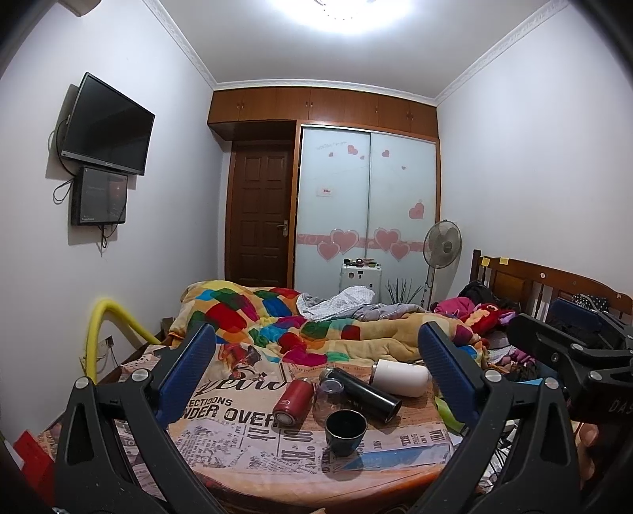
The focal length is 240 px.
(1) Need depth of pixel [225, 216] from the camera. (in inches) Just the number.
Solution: 115.9
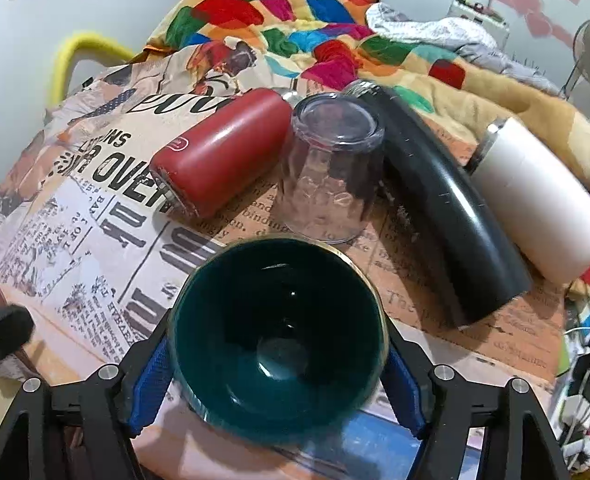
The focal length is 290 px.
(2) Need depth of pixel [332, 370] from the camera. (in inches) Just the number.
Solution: 4.4
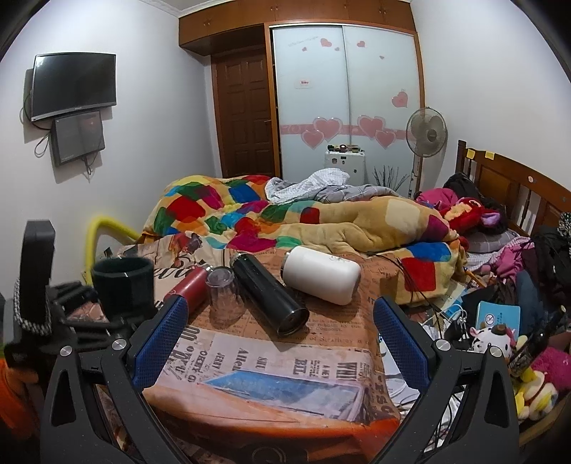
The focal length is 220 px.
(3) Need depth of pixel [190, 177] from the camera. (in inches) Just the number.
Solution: 44.5
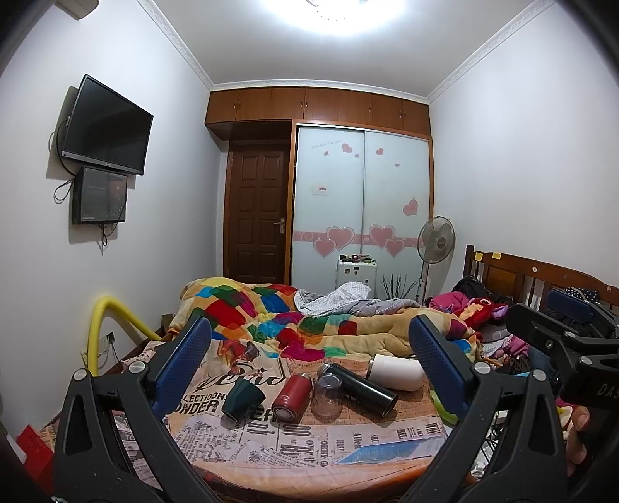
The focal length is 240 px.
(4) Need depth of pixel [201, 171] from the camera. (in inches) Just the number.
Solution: 92.3
